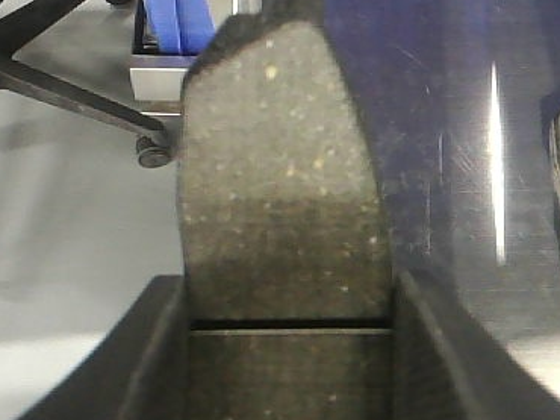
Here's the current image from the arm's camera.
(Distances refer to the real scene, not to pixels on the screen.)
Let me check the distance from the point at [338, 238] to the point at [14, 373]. 106.3 cm.
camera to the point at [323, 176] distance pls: 11.2 cm.
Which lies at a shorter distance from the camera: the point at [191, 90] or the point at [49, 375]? The point at [191, 90].
